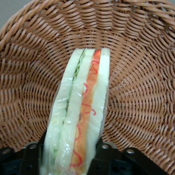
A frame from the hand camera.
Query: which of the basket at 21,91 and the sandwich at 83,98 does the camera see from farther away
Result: the basket
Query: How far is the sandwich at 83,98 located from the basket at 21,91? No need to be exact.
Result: 12 cm
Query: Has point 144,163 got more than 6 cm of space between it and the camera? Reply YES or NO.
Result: YES
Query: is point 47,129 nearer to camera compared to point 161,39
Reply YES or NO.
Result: YES
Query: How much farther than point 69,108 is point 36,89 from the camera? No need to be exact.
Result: 8 cm
